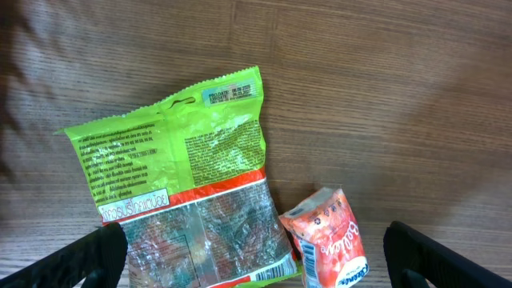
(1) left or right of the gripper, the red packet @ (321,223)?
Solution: right
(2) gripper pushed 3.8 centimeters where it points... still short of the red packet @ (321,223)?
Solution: yes
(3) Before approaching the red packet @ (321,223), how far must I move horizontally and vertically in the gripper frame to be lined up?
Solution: right by 4.7 centimeters, down by 5.9 centimeters
